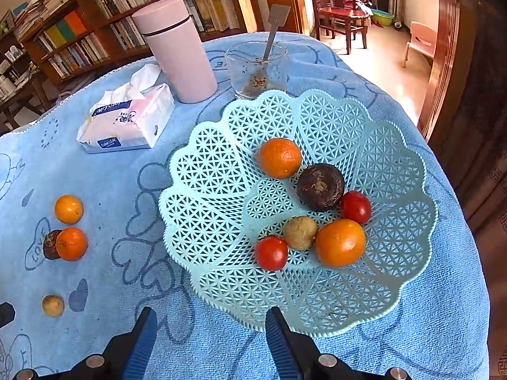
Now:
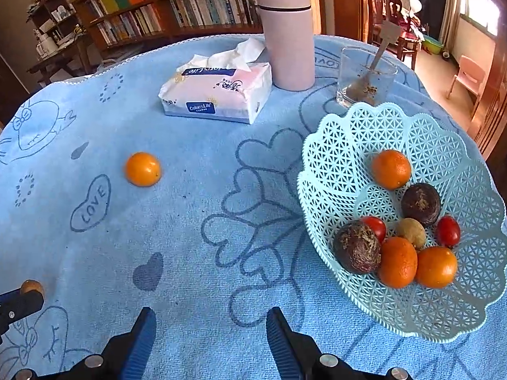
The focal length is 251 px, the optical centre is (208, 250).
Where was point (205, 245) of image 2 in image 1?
[114, 267]
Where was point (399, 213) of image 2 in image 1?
[294, 201]
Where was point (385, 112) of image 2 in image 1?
[267, 101]
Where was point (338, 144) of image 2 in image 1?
[218, 149]
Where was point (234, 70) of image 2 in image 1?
[130, 101]
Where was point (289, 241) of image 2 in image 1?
hidden
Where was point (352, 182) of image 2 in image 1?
[241, 181]
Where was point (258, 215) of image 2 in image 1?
[153, 233]
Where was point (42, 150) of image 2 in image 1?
[1, 200]
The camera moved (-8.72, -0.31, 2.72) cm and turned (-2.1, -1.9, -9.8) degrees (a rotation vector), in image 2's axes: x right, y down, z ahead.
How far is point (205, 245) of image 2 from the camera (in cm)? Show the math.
In image 1: (114, 267)
Lens distortion: too large to triangulate
Depth ≈ 22.4 cm
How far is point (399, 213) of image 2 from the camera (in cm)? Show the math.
In image 1: (294, 201)
Lens distortion: too large to triangulate
Depth ≈ 18.3 cm
